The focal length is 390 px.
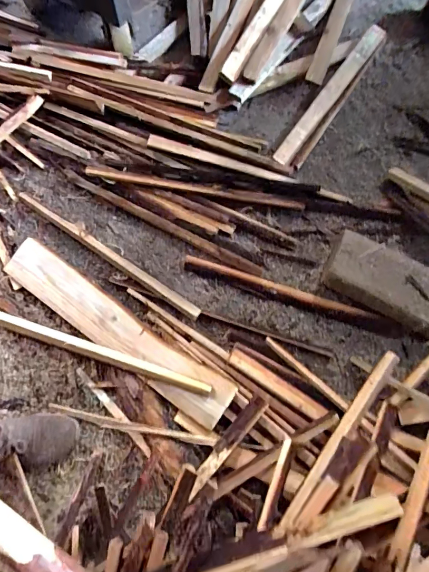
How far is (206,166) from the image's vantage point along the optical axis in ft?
2.826

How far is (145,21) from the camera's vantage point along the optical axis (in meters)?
0.949

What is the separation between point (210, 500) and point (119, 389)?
27.2cm

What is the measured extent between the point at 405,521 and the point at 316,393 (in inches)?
9.61

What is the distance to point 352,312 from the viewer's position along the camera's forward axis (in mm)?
799

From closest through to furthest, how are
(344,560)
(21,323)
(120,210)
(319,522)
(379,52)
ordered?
(319,522), (344,560), (21,323), (120,210), (379,52)

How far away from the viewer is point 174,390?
759 mm

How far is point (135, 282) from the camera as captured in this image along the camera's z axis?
82.0 cm

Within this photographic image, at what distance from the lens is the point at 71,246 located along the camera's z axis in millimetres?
839

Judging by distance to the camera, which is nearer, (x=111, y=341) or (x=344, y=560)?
(x=344, y=560)

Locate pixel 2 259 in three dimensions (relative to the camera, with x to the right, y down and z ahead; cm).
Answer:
(-44.9, -5.5, 81.5)

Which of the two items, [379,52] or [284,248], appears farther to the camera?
[379,52]

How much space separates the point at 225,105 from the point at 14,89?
0.473 metres

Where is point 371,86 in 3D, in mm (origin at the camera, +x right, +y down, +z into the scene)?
(395, -503, 968)

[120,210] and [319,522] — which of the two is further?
[120,210]

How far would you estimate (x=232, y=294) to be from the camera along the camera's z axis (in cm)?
83.7

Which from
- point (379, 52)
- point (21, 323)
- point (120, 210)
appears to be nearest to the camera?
point (21, 323)

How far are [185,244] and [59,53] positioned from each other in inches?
20.59

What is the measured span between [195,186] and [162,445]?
0.546 metres

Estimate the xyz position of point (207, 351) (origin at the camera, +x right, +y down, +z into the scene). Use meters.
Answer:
(-0.014, 0.132, 0.781)

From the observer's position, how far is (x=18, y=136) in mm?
869

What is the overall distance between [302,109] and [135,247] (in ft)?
1.736

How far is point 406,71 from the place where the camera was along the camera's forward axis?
97.7cm
